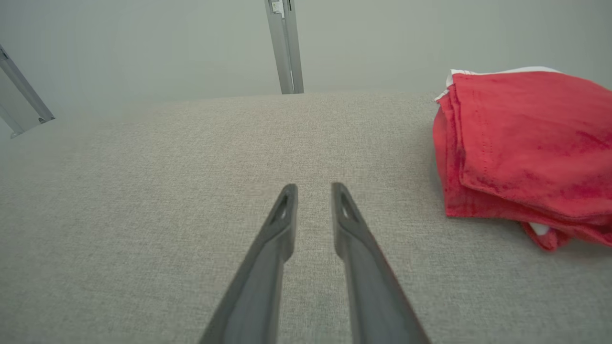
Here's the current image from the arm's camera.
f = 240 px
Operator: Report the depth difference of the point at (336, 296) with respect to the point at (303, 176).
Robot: -3.2 inches
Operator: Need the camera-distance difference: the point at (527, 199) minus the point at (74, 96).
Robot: -25.2 inches
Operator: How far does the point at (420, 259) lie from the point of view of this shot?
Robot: 6.5 inches
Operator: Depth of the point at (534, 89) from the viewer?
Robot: 7.1 inches
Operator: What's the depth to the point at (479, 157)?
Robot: 6.1 inches
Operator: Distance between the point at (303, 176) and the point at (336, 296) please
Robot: 4.5 inches
